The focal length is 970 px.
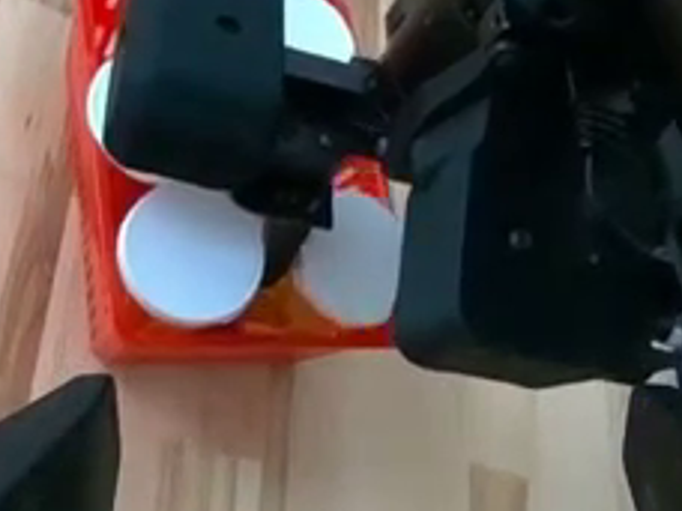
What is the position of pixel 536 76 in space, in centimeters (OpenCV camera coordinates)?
(4.2, -3.9, 21.3)

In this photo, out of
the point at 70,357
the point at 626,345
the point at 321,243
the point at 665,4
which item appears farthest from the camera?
the point at 70,357

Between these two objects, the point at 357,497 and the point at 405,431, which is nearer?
the point at 357,497

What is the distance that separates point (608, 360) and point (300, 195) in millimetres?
91

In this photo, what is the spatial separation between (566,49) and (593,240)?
0.042m

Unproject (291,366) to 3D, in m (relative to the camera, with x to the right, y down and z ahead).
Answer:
(-0.020, 0.043, 0.380)

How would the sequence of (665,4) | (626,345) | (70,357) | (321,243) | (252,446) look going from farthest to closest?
(252,446) > (70,357) > (321,243) > (626,345) > (665,4)

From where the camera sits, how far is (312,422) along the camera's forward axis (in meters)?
0.374

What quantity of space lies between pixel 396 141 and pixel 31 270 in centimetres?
16.2

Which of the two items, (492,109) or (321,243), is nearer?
(492,109)

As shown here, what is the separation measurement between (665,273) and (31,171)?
0.235m

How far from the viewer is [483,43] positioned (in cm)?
21.3

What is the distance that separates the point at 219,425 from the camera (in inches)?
13.92

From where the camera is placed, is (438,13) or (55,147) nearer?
(438,13)

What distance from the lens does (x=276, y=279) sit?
1.031ft

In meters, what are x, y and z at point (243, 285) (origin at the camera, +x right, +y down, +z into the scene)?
(-0.030, 0.009, 0.300)

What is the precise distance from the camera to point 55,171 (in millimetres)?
360

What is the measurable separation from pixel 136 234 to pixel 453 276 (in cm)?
12.1

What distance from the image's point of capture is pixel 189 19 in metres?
0.235

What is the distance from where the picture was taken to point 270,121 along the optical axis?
0.232m

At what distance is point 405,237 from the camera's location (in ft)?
0.732

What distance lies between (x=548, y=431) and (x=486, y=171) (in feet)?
0.841

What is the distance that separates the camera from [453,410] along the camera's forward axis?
414 mm
